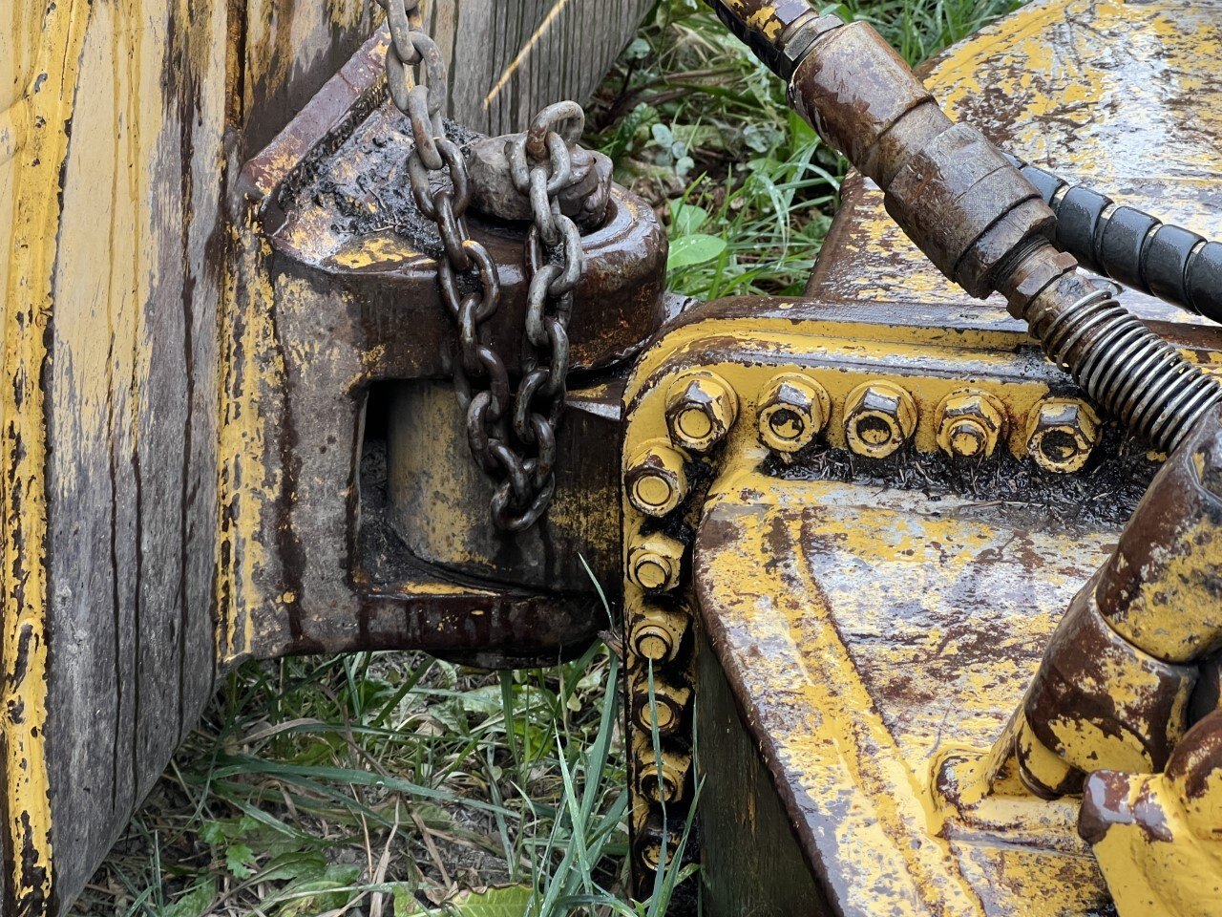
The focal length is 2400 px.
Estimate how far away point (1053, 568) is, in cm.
97.7
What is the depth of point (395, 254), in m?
1.13
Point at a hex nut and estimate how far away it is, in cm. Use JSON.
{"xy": [701, 410], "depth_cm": 103.6}
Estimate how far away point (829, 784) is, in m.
0.86
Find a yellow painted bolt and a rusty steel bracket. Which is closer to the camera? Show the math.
Yellow painted bolt: at (792, 413), depth ≈ 102.8 cm
Rusty steel bracket: at (392, 414), depth ≈ 118.9 cm
Compare the depths: 102.8 < 118.9
Answer: yellow painted bolt
